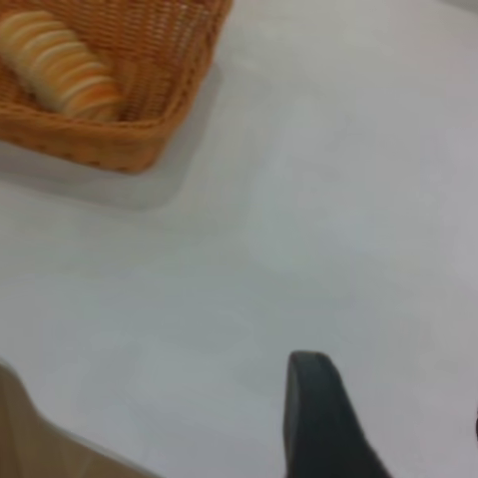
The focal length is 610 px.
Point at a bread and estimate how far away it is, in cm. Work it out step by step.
Location: (72, 84)
Endpoints: (34, 93), (83, 44)
Size in the image = √((83 - 34)² + (93 - 44)²) = 69 px
Physical size ≈ 5.8 cm
Distance = focal length · physical size / size in the image = 610 · 5.8 / 69 = 51.3 cm
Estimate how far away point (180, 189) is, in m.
0.512
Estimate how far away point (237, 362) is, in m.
0.437
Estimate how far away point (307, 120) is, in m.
0.564
